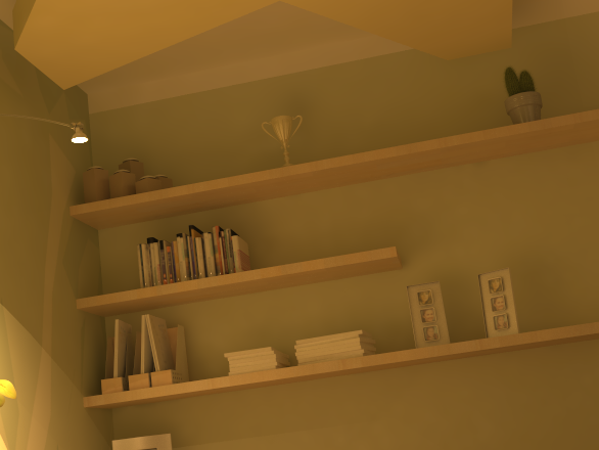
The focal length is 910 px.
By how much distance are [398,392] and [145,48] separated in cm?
169

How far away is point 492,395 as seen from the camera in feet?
11.9

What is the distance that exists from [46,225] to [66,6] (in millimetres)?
976

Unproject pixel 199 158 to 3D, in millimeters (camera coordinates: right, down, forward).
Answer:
(-451, -303, 4085)

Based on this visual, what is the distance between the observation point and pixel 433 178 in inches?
152

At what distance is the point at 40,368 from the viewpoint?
130 inches

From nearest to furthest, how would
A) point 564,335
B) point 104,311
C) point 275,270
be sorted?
point 564,335 → point 275,270 → point 104,311

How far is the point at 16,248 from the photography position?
10.8 ft

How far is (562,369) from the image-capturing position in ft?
11.9

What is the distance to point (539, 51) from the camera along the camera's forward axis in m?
3.90

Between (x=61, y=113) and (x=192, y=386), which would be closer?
(x=192, y=386)

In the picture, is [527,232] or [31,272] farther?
[527,232]

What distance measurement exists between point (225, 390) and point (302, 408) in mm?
330

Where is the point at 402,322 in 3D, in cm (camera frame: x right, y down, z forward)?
(42, 40, 377)

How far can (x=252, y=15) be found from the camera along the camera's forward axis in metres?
3.71

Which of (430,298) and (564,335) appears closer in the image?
(564,335)

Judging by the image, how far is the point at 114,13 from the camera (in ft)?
9.95

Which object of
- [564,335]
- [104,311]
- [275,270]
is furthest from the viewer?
[104,311]

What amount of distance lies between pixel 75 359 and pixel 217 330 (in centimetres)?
62

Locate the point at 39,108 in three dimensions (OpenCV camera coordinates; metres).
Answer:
(-1.06, -0.47, 3.68)

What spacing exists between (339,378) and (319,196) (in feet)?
2.57

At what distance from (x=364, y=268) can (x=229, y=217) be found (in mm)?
688

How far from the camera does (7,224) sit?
127 inches
